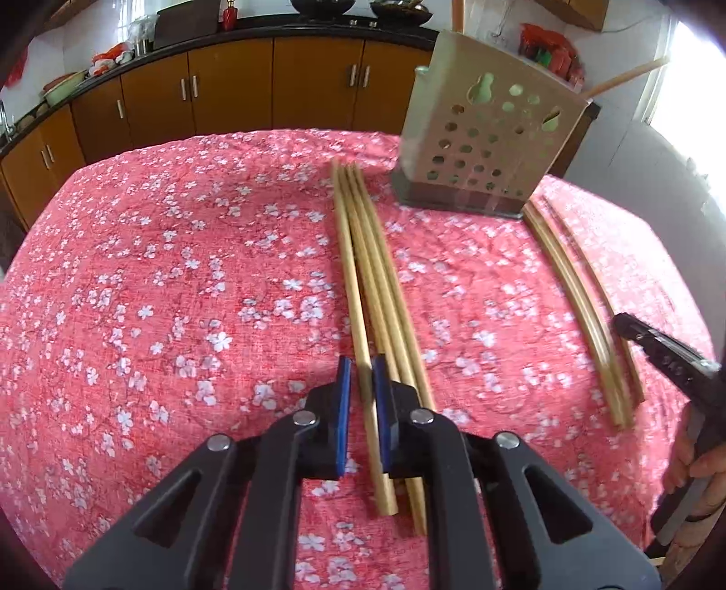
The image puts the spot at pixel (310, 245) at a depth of 17 centimetres.
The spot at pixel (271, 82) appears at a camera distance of 89 centimetres.
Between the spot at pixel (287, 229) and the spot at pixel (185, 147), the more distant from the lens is the spot at pixel (185, 147).
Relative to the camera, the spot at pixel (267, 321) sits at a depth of 14 centimetres.
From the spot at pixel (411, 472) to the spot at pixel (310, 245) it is 14 centimetres.
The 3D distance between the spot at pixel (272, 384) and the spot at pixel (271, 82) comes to 127 centimetres.
